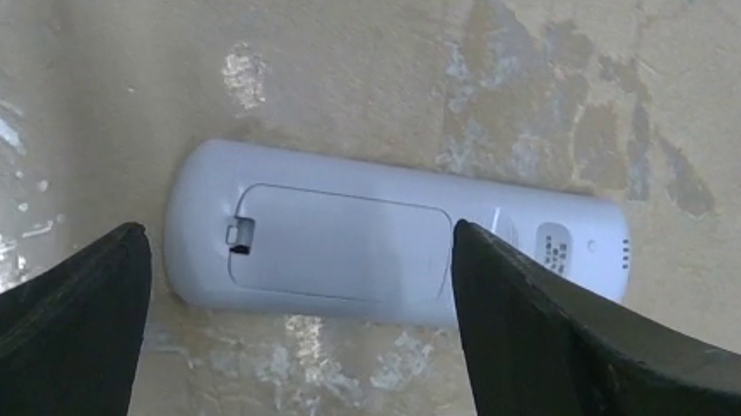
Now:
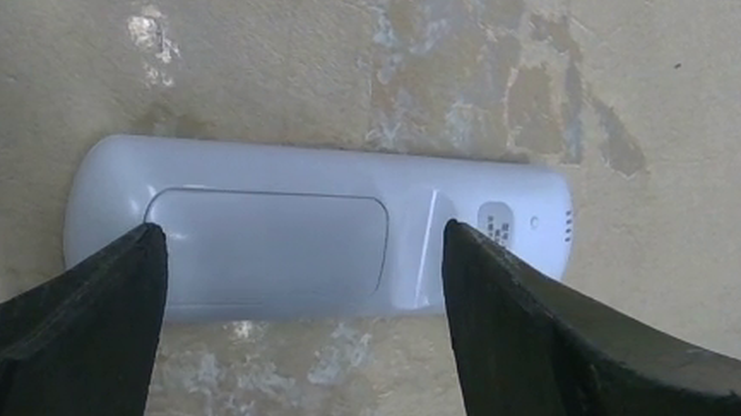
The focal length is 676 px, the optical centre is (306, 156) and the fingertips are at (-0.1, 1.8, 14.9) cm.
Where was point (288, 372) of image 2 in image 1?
[352, 373]
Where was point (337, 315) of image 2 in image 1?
[400, 323]
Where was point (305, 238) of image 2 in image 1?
[372, 242]
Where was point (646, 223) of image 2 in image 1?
[714, 265]
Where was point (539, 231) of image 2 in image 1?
[597, 255]
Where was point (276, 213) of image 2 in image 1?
[347, 216]
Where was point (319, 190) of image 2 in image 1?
[387, 200]
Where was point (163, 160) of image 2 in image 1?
[251, 163]
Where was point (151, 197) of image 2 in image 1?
[240, 194]
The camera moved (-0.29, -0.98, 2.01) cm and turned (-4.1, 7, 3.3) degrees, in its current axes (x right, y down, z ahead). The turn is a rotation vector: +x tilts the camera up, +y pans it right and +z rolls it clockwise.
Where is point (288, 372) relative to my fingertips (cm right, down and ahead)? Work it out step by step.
Match in image 1: (352, 373)
Lens distortion: small
With the camera's turn undone = (352, 373) rotated by (4.1, -7, -3.3) degrees = (280, 320)
Parallax in y = 320 - 372 = -52 px
Pixels from centre = 320 - 156 = 164 px
Depth = (focal length * move down - pixels from centre * move ahead) / parallax = (676 * (-0.98) - 164 * 2.01) / (-52) = (-662.48 - 329.64) / (-52) = -992.12 / (-52) = 19.1 cm
Right of the camera = (x - centre x) * depth / focal length = (288 - 306) * 19.1 / 676 = -0.5 cm
Down from the camera = (y - centre y) * depth / focal length = (372 - 156) * 19.1 / 676 = 6.1 cm
Offset = (right, down, depth) - fingertips = (-0.5, 6.1, 19.1) - (-0.1, 1.8, 14.9) = (-0.4, 4.3, 4.2) cm
If I closed now, would that point be between the fingertips? no
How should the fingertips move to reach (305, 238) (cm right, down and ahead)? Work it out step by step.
Match in image 1: (372, 242)
Lens distortion: small
With the camera's turn undone = (372, 242) rotated by (4.1, -7, -3.3) degrees = (292, 191)
Parallax in y = 191 - 238 = -47 px
Pixels from centre = 191 - 156 = 35 px
Depth = (focal length * move down - pixels from centre * move ahead) / parallax = (676 * (-0.98) - 35 * 2.01) / (-47) = (-662.48 - 70.35) / (-47) = -732.83 / (-47) = 15.6 cm
Right of the camera = (x - centre x) * depth / focal length = (305 - 306) * 15.6 / 676 = 0.0 cm
Down from the camera = (y - centre y) * depth / focal length = (238 - 156) * 15.6 / 676 = 1.9 cm
Offset = (right, down, depth) - fingertips = (0.0, 1.9, 15.6) - (-0.1, 1.8, 14.9) = (0.1, 0.1, 0.7) cm
If I closed now, would that point be between the fingertips? yes
